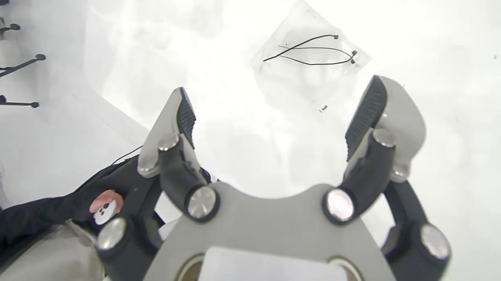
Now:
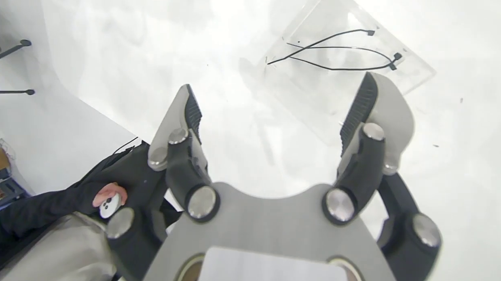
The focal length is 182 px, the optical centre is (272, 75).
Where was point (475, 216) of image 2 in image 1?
[429, 186]
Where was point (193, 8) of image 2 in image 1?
[209, 20]
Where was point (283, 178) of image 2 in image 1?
[274, 162]
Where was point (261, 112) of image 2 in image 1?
[256, 101]
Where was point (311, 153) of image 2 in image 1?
[297, 136]
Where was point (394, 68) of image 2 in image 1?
[353, 61]
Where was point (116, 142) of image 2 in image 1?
[112, 159]
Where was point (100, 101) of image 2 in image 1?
[122, 97]
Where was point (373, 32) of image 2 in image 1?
[337, 36]
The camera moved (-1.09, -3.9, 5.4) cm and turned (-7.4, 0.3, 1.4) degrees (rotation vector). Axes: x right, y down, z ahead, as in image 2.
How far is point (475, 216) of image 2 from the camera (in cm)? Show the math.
In image 1: (429, 186)
Lens distortion: small
Corrected for the turn = (429, 186) rotated by (7.4, -0.3, -1.4) degrees = (420, 152)
Shift in y = 152 - 216 = -64 px
Pixels from centre = 152 - 75 = 77 px
Depth = (focal length * move down - pixels from centre * move ahead) / shift = (182 * (-3.9) - 77 * 5.4) / (-64) = (-709.8 - 415.8) / (-64) = -1125.6 / (-64) = 17.6 cm
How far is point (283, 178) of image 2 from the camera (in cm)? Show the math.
In image 1: (274, 162)
Lens distortion: small
Corrected for the turn = (274, 162) rotated by (7.4, -0.3, -1.4) degrees = (275, 135)
Shift in y = 135 - 178 = -43 px
Pixels from centre = 135 - 75 = 60 px
Depth = (focal length * move down - pixels from centre * move ahead) / shift = (182 * (-3.9) - 60 * 5.4) / (-43) = (-709.8 - 324) / (-43) = -1033.8 / (-43) = 24.0 cm
